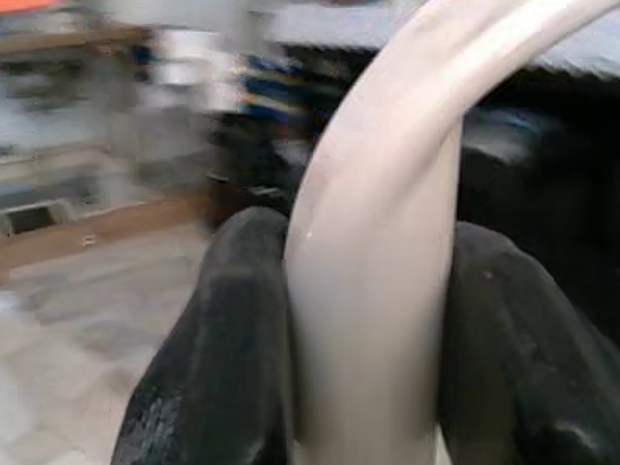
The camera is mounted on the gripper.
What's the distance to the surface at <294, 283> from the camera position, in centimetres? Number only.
7
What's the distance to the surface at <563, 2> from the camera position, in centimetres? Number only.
6
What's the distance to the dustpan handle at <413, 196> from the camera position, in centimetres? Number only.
7
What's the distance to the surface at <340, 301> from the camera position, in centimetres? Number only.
7
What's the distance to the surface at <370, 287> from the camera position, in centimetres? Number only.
7
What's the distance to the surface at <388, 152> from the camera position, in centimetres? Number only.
7
